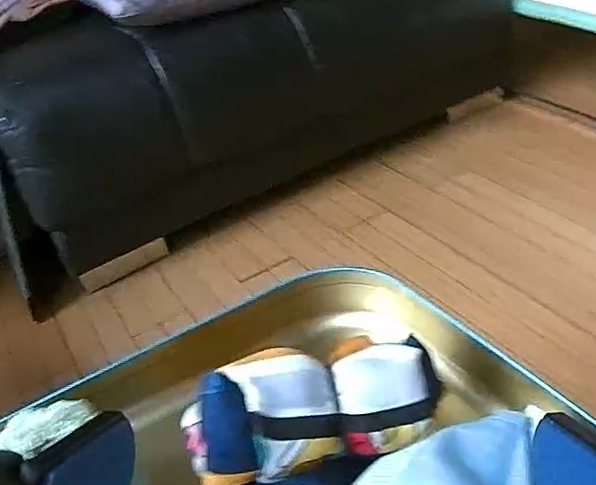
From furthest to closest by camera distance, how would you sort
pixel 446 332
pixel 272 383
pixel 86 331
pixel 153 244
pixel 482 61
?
pixel 482 61
pixel 153 244
pixel 86 331
pixel 446 332
pixel 272 383

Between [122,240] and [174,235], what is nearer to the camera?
[122,240]

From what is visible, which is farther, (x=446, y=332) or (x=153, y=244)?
(x=153, y=244)

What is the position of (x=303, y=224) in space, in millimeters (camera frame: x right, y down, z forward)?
(9, -28, 1077)

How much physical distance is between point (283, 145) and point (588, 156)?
0.531 meters

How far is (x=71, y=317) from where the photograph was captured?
0.988m

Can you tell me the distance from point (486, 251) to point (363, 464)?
0.746m

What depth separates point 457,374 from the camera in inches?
9.84

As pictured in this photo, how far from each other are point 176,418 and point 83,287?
32.23 inches

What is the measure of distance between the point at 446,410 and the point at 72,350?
78.4cm

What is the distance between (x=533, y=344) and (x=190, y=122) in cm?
56.4

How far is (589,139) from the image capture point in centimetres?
113.7

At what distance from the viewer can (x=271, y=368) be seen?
22.9cm

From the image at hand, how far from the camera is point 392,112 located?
1174 mm

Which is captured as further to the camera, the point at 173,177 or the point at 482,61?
the point at 482,61

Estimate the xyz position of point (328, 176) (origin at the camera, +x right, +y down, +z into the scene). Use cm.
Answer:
(5.5, -11.8, 119.2)

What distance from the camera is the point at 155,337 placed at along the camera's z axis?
91.4 centimetres

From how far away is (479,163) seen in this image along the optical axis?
1.135 meters

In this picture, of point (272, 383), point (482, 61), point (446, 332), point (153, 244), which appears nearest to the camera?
point (272, 383)

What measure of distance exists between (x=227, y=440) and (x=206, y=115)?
80.0 centimetres

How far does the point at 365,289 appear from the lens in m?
0.288

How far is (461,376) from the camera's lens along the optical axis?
0.813 ft

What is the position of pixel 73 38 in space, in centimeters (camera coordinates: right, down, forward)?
(-35.9, -32.4, 99.2)
